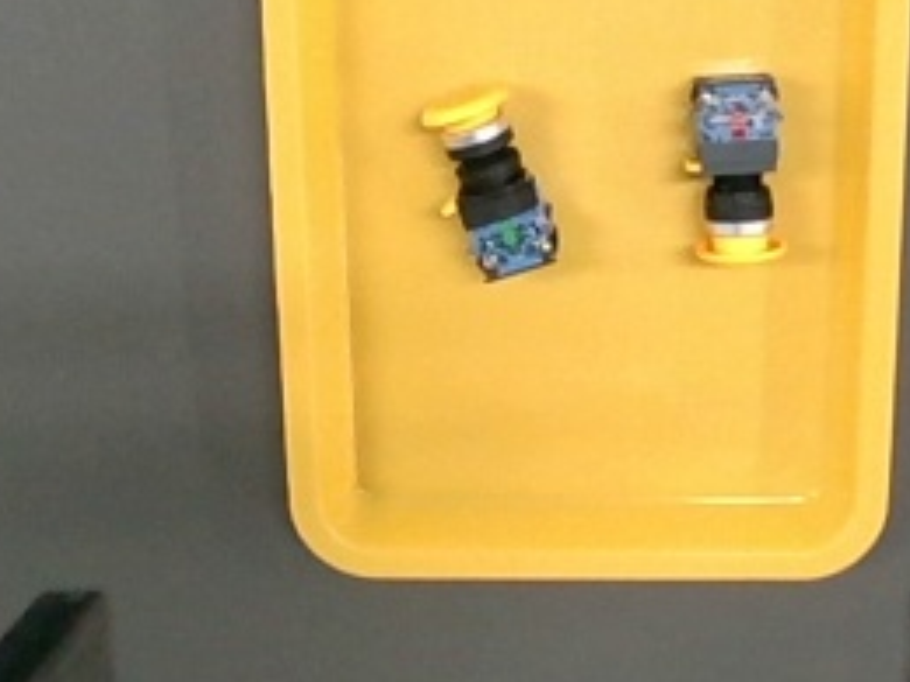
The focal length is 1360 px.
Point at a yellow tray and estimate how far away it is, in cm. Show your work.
Position in the image: (628, 410)
Opposite edges: (274, 195), (901, 195)
Span in the image = 901 - 274 = 627 px
Actual span ≈ 26.4 cm
Depth = focal length × actual span / span in the image = 1360 × 26.4 / 627 = 57.3 cm
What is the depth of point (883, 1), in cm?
55.2
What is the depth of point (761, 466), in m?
0.620
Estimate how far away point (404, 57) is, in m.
0.585
